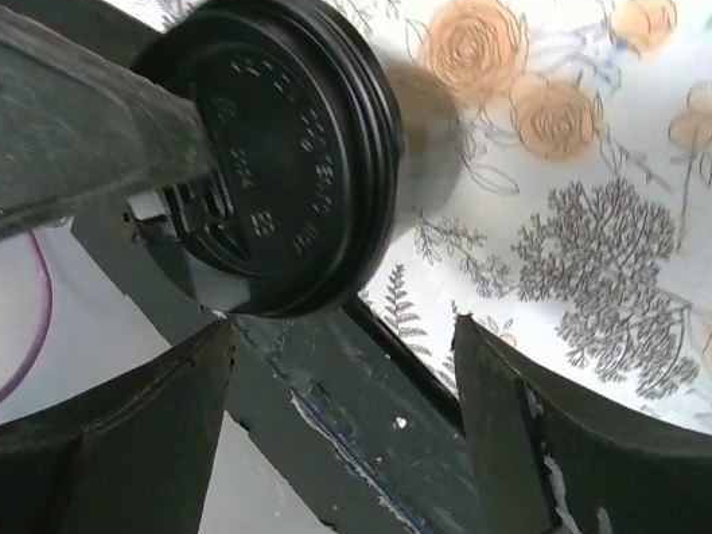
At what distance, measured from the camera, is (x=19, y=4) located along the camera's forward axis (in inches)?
6.04

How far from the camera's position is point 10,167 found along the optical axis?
8.6 centimetres

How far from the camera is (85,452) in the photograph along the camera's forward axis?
0.067 metres

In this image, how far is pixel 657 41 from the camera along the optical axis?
0.552 ft

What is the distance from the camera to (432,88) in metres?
0.209

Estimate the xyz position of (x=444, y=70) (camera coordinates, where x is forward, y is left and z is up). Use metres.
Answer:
(0.204, -0.034, 0.076)

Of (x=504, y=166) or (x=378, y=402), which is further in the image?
(x=378, y=402)

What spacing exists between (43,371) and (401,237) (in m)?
0.363

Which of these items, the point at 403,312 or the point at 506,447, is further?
the point at 403,312

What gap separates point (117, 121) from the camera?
89 mm

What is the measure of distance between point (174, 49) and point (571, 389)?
121 millimetres

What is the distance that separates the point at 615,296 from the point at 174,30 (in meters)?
0.171

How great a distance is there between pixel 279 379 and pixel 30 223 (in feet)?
0.715

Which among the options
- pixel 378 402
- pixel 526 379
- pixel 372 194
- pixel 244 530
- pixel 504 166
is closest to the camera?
pixel 526 379

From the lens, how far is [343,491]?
0.295 meters

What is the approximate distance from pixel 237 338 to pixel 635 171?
220mm

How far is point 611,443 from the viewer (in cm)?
6.7

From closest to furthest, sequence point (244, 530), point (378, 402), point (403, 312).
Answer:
point (403, 312), point (378, 402), point (244, 530)

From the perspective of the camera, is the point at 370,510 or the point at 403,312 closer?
the point at 403,312

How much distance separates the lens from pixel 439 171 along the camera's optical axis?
21.7cm

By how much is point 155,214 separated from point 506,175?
0.128 metres

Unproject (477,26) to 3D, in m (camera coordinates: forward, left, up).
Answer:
(0.194, -0.045, 0.089)

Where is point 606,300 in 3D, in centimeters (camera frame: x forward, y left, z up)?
(19.8, -9.3, -1.3)
